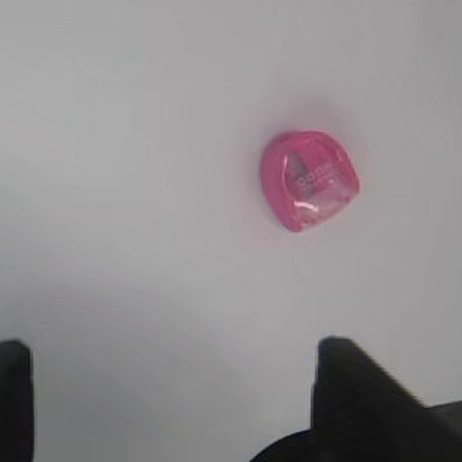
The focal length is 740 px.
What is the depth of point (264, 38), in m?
0.317
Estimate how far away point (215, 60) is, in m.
0.312
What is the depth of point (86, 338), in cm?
30.4
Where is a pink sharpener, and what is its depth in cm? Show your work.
Pixel: (308, 177)
Opposite edges: (286, 134), (328, 218)
Size in pixels = √((328 − 286)² + (218 − 134)²) = 94 px
Real size ≈ 4.0 cm
Depth = focal length × real size / size in pixels = 740 × 4.0 / 94 = 31.5 cm
